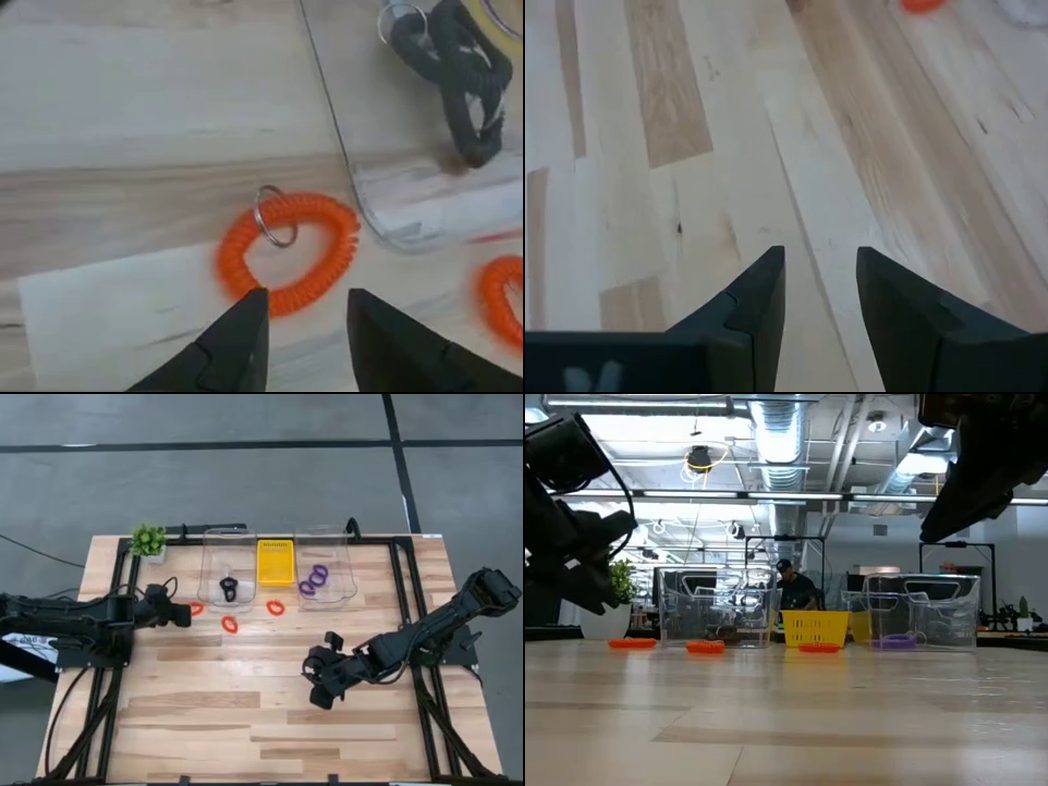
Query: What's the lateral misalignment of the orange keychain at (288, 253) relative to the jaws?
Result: It's 0.4 centimetres left.
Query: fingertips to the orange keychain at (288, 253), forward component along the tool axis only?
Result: It's 5.7 centimetres.
